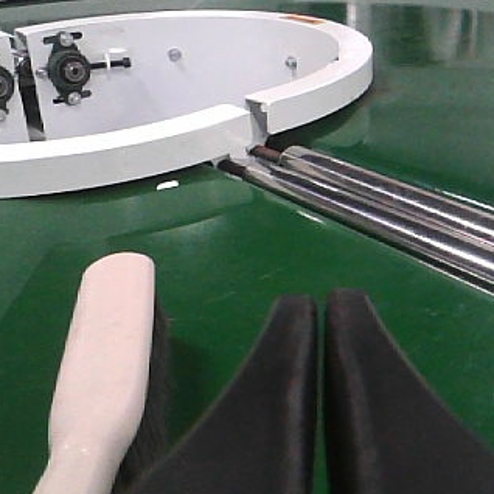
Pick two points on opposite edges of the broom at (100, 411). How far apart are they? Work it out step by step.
Actual size ≈ 4.7 cm
Endpoints: (54, 398), (164, 430)
Apparent size = sqrt((164 - 54)^2 + (430 - 398)^2) = 115 px
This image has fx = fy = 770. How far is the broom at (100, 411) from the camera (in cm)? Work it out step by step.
Depth = focal length * actual size / apparent size = 770 * 4.7 / 115 = 31.5 cm
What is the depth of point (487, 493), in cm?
7.2
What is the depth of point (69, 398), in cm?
29.9
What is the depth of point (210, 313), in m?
0.457
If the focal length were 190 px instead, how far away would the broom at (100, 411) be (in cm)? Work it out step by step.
Depth = focal length * actual size / apparent size = 190 * 4.7 / 115 = 7.8 cm
